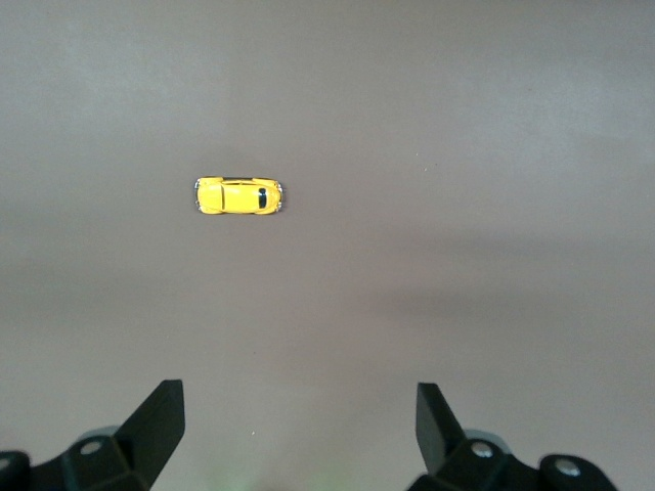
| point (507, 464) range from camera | 102mm. |
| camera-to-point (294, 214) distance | 538mm. |
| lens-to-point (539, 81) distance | 507mm. |
